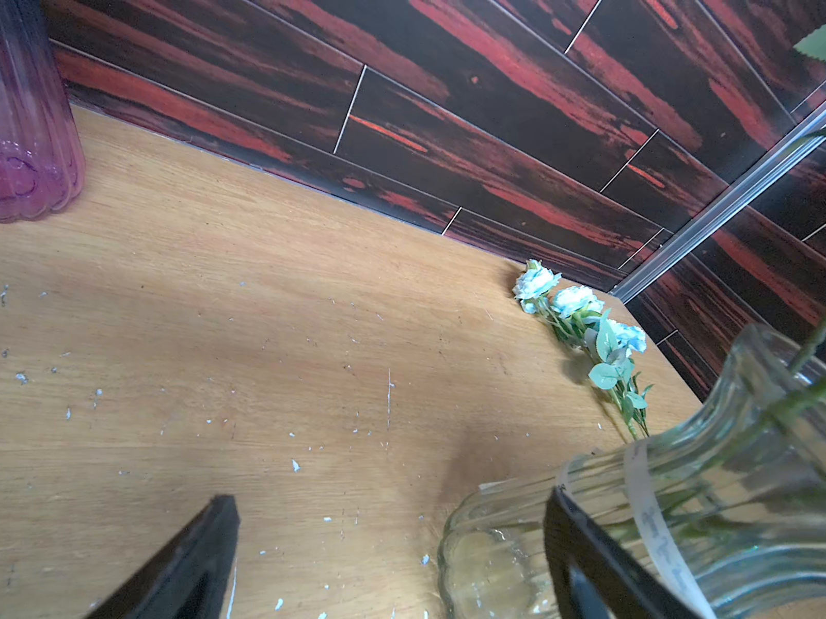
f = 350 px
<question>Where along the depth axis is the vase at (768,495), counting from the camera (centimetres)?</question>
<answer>Approximately 11.6 centimetres.</answer>
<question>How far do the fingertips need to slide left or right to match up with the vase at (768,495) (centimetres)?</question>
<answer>Just about 13.0 centimetres right.</answer>
